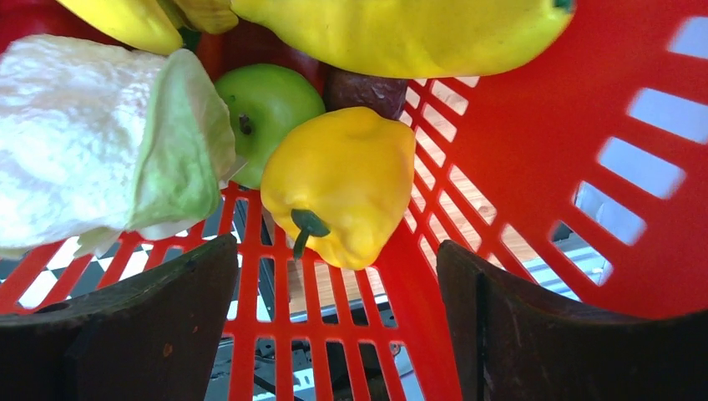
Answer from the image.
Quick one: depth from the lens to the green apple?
Approx. 19.6 cm
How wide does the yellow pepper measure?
Approx. 7.0 cm
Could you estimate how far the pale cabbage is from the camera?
Approx. 11.6 cm
